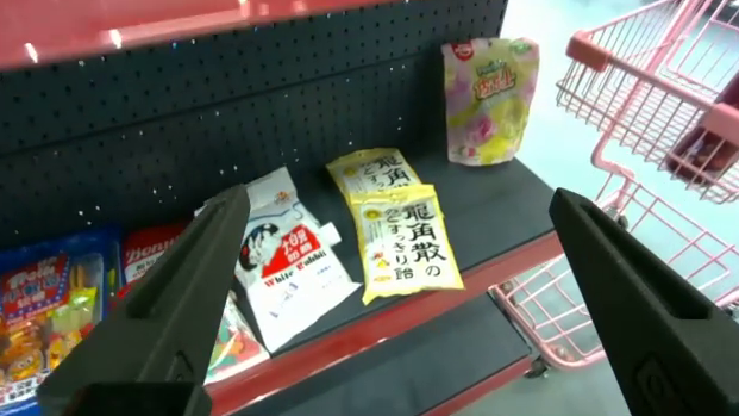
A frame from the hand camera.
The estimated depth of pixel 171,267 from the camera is 9.1 centimetres.
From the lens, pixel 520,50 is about 61.8 centimetres away.
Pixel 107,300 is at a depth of 47.5 centimetres.
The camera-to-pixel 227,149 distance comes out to 56.9 centimetres.
